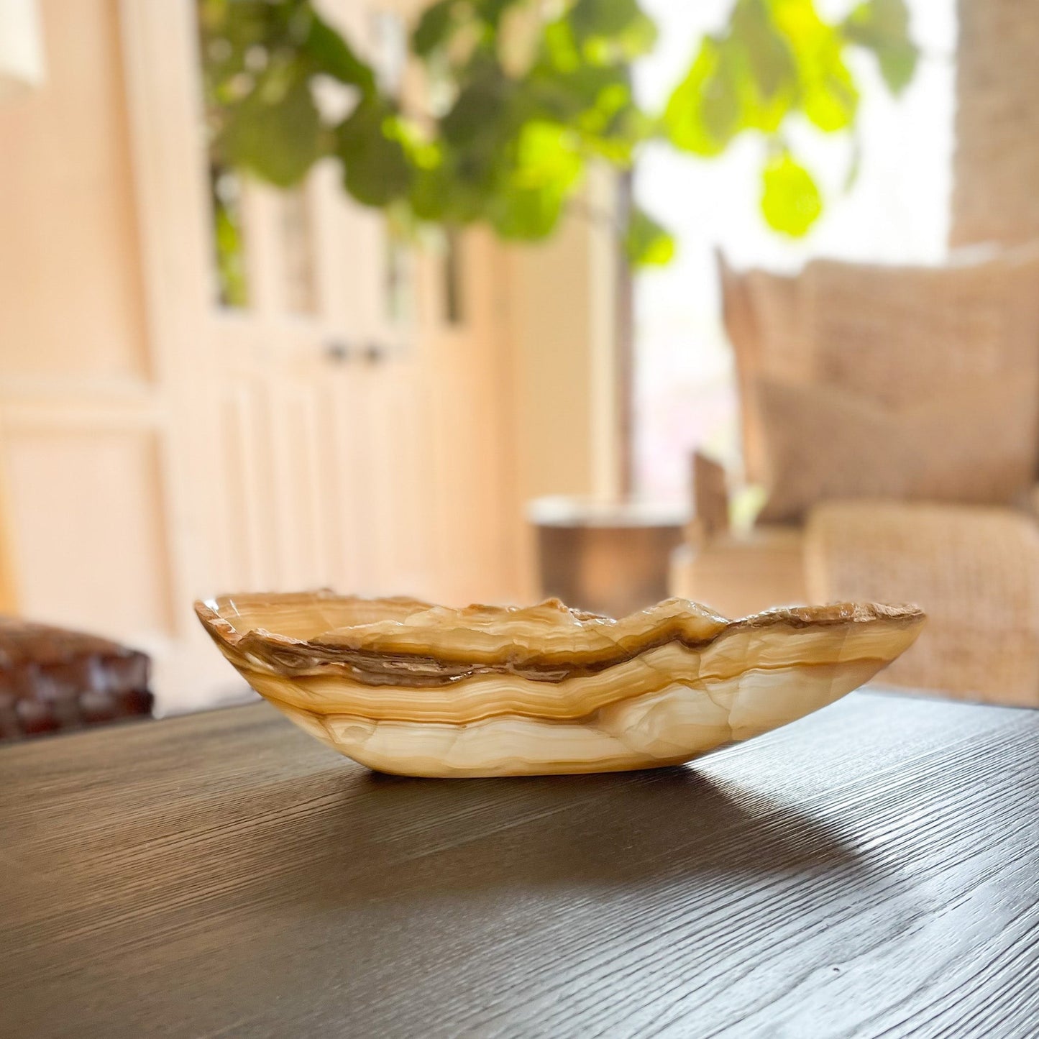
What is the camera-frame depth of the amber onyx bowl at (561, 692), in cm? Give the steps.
Edge pixels: (194, 610), (923, 628)
Physical size across the view ≈ 34.8 cm
Apparent size = √((923 - 194)² + (628 - 610)²) = 729 px
Focal length ≈ 900 px
Depth = focal length · physical size / apparent size = 900 · 34.8 / 729 = 43.0 cm
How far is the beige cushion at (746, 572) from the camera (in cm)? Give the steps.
Edge pixels: (670, 588), (803, 561)
Physical size across the view ≈ 22.8 cm
Apparent size = √((803 - 670)² + (588 - 561)²) = 136 px
Depth = focal length · physical size / apparent size = 900 · 22.8 / 136 = 150.9 cm
